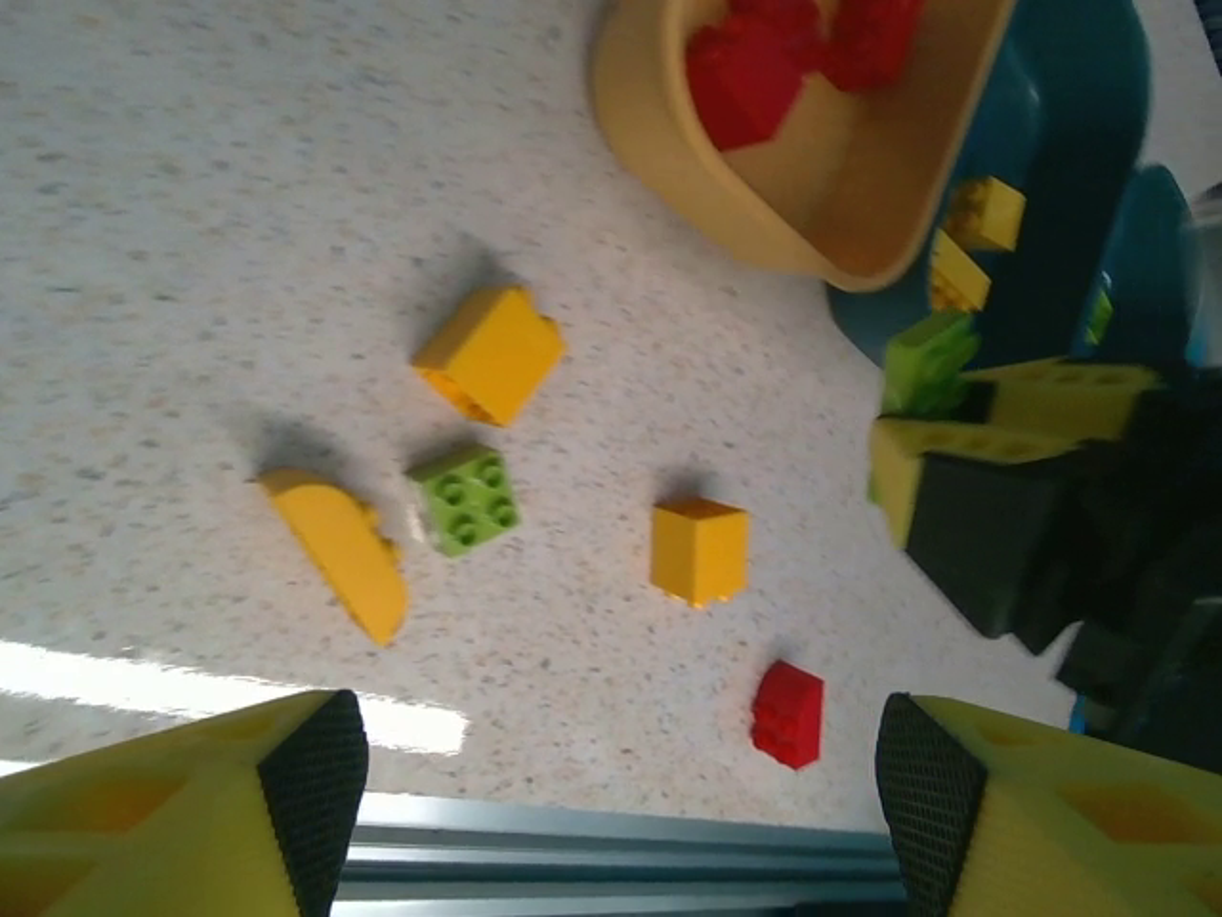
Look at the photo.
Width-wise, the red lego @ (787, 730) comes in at 3.6 cm.
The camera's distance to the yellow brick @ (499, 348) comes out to 25.5 cm.
